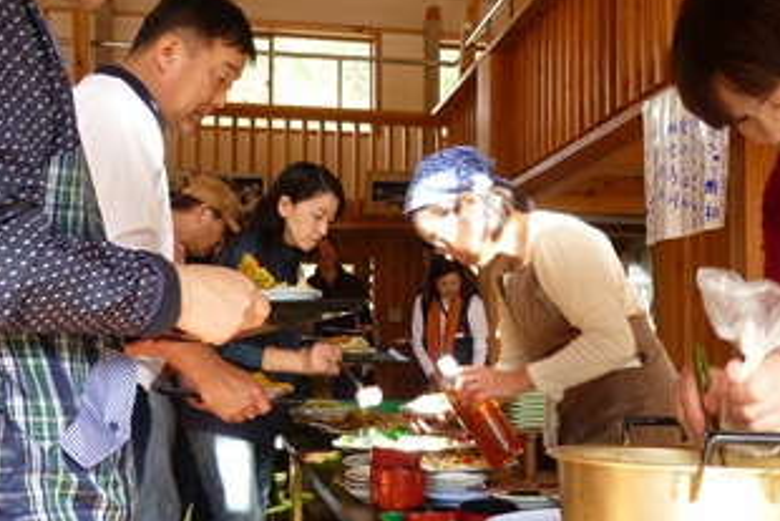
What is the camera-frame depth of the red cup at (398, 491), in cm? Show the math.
Edges: (371, 489), (425, 489)
Physical size across the line of sight ~ 11.1 cm
Size in pixels = 425 - 371 = 54 px
Focal length ~ 940 px
Distance = focal length * physical size / size in pixels = 940 * 11.1 / 54 = 193.2 cm
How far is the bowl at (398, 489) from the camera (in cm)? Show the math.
Edges: (371, 488), (425, 488)
Physical size across the line of sight ~ 11.2 cm
Size in pixels = 425 - 371 = 54 px
Distance = focal length * physical size / size in pixels = 940 * 11.2 / 54 = 195.0 cm
